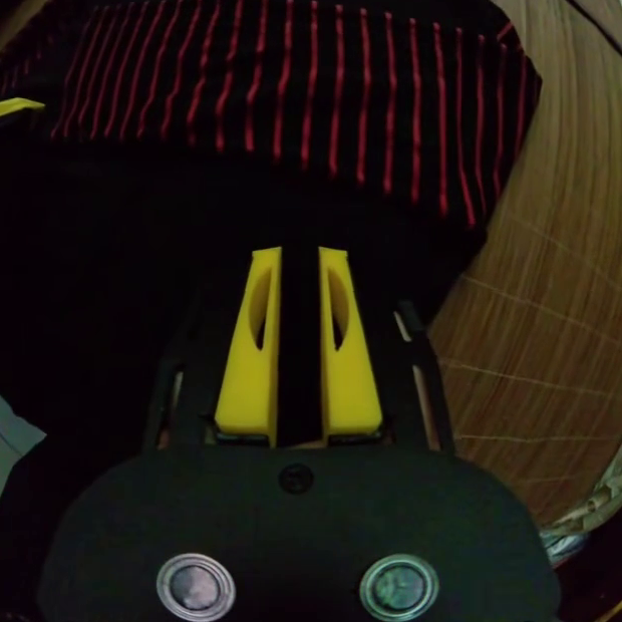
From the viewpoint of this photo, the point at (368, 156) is 198 mm away.
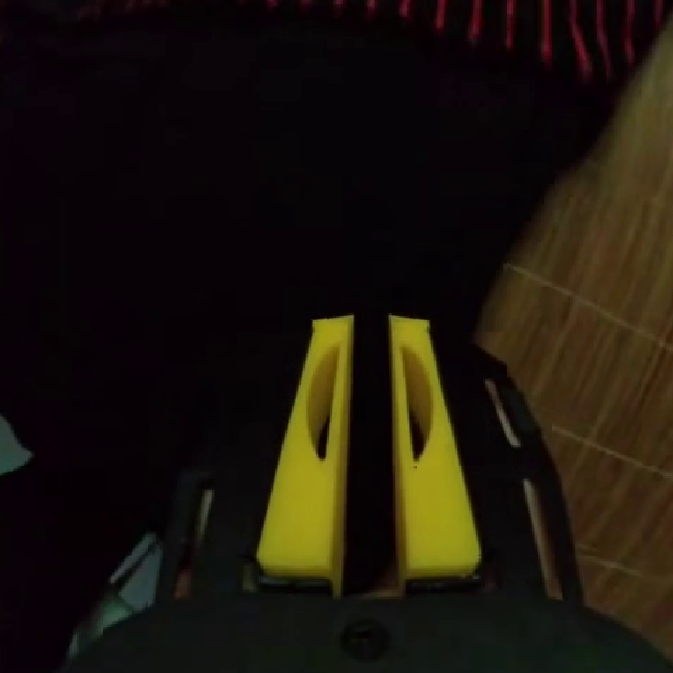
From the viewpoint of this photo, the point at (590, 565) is 235 mm away.
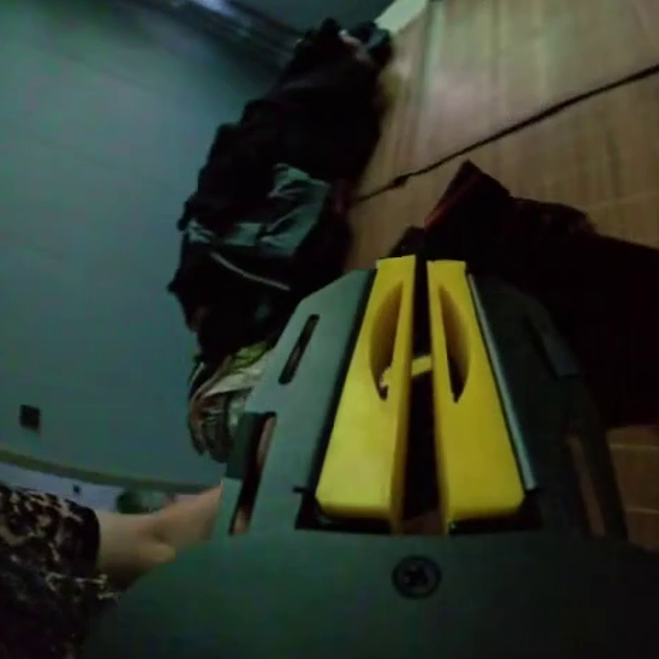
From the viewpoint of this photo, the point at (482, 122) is 715 mm away.
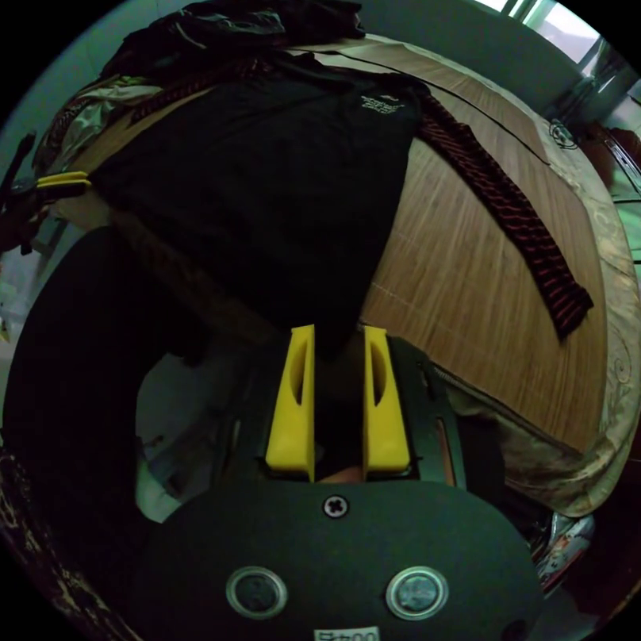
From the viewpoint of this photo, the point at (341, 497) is 43 mm away.
